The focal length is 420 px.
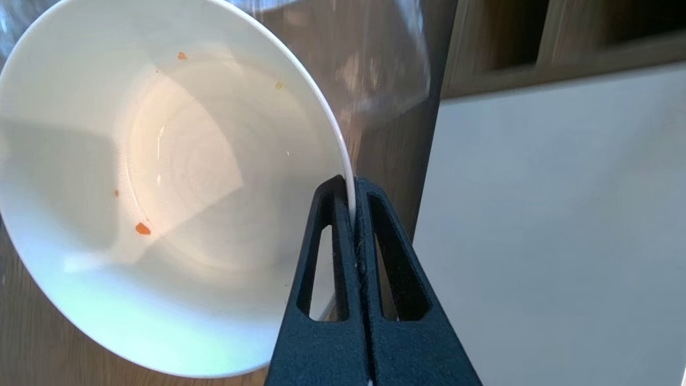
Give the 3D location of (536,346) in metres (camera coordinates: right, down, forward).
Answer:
(0.155, 0.124, 0.344)

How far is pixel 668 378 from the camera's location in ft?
0.853

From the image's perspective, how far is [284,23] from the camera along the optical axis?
25.8 cm

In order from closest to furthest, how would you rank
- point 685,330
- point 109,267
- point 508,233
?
point 109,267
point 685,330
point 508,233

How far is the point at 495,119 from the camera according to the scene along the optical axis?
0.428 metres

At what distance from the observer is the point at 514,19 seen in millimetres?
521

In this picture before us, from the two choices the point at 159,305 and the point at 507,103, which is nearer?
the point at 159,305

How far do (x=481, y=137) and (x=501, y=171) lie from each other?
4.9 cm

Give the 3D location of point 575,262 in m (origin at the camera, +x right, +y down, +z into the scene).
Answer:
(0.174, 0.053, 0.325)

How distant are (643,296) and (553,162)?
0.400 feet

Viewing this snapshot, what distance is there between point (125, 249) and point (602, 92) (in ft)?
1.110

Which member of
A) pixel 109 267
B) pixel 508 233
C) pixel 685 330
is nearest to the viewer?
pixel 109 267

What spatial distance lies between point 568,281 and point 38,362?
0.575 m

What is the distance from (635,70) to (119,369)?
617 mm

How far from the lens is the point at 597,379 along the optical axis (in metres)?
0.297

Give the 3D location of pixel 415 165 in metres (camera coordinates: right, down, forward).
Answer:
(0.108, -0.040, 0.649)

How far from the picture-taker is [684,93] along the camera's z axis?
10.86 inches

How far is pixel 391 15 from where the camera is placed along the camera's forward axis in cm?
28.3

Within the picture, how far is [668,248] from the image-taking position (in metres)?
0.270

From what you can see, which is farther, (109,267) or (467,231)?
(467,231)

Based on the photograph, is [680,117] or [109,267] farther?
[680,117]

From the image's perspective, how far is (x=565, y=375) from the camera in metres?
0.318

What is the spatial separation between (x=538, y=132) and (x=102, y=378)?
1.872 feet
